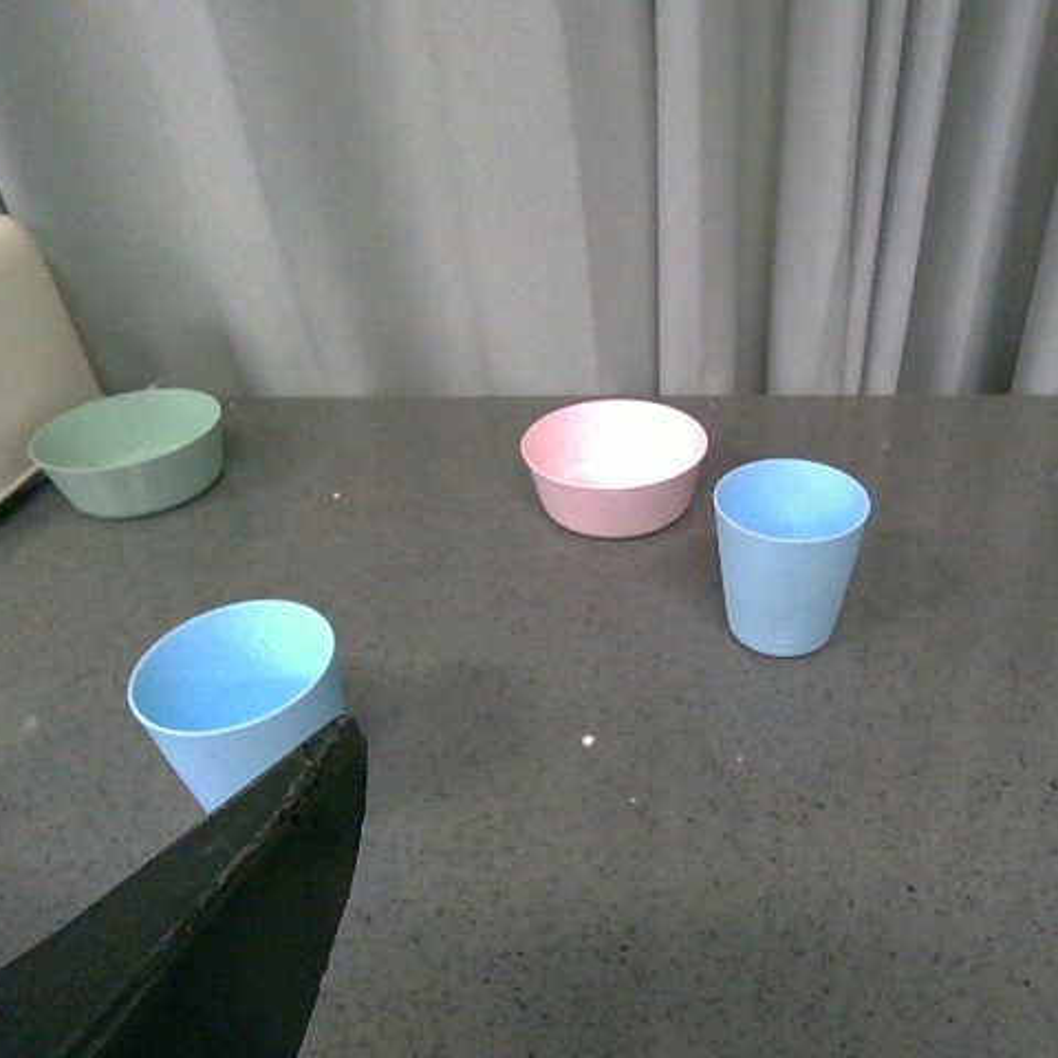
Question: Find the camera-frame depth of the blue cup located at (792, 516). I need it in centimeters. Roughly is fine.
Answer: 48 centimeters

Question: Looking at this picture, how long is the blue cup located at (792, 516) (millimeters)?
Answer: 104 millimeters

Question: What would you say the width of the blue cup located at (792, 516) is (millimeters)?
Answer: 65 millimeters

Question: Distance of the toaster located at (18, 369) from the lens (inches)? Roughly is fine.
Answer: 24 inches

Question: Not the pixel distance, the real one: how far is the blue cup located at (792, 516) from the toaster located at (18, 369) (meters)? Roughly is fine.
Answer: 0.56 meters

